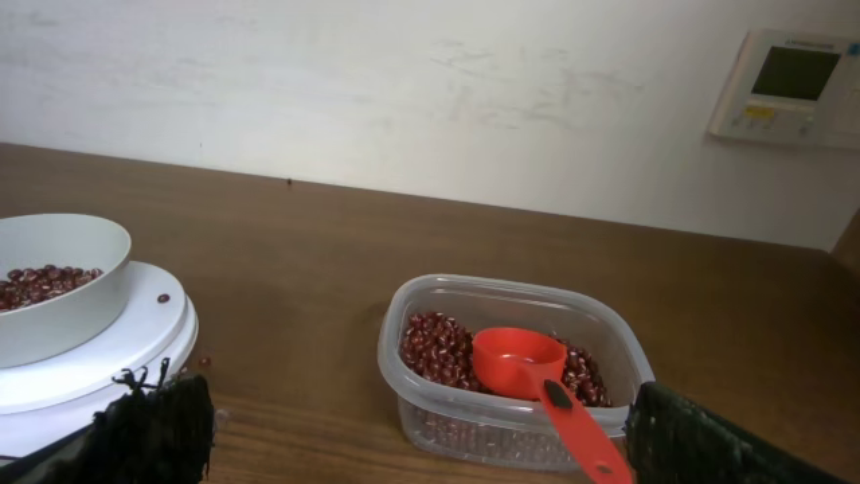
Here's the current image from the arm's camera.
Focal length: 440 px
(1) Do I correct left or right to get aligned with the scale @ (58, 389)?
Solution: left
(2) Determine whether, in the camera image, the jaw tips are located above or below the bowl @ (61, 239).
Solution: The jaw tips appear below the bowl @ (61, 239) in the camera image.
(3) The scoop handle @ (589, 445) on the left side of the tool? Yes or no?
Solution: no
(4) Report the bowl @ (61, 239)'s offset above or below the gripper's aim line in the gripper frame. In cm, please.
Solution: It's 5.7cm down.
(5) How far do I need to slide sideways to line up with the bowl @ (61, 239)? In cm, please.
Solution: 26.5cm to the left.
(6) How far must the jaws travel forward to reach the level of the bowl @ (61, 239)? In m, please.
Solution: 0.210m more.
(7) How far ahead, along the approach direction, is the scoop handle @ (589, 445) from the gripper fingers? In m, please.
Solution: I'd say 0.057m.
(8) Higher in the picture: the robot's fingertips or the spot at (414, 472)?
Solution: The robot's fingertips are higher in the picture.
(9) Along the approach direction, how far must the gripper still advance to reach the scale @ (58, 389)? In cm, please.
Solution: 11.6cm ahead.
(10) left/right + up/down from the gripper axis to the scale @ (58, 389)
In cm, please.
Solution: It's 21.1cm to the left and 10.8cm down.
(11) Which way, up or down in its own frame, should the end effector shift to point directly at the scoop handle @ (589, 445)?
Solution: Move the gripper down.
